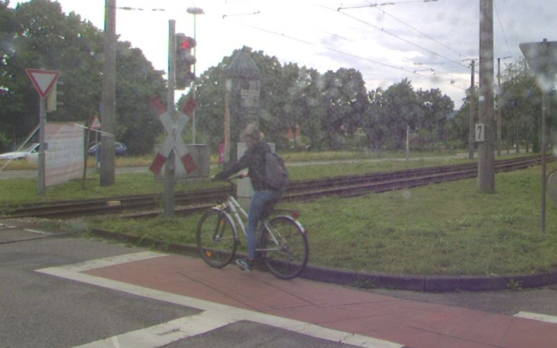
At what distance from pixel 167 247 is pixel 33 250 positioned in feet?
5.81

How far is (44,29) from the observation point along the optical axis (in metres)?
56.9

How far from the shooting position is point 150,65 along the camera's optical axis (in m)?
62.8

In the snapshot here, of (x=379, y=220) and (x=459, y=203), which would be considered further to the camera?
(x=459, y=203)

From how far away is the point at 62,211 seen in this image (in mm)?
14701

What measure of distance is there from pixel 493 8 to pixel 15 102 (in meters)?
46.0

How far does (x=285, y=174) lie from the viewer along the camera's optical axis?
7055mm

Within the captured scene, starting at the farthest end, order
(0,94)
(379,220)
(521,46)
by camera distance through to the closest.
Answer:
(0,94) → (379,220) → (521,46)

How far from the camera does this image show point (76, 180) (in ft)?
70.3

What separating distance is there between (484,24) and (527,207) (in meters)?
6.99

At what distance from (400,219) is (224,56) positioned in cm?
6757

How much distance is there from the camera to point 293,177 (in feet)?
23.3

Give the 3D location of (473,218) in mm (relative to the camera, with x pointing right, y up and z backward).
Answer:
(3606, -803, -10834)

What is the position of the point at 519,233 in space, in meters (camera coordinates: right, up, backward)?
(3.45, -0.84, -8.33)

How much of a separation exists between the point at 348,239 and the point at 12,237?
5.39 m

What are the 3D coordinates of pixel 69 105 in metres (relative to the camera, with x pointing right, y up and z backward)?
(-18.08, 5.95, -57.75)

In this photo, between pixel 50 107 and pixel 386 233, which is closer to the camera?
pixel 386 233

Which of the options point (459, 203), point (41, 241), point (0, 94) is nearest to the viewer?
point (41, 241)

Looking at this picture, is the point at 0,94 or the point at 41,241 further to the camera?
the point at 0,94

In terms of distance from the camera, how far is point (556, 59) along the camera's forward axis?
8.58m

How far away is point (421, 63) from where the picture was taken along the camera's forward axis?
31611 millimetres

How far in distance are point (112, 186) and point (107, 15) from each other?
513 cm

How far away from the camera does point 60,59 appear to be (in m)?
57.2
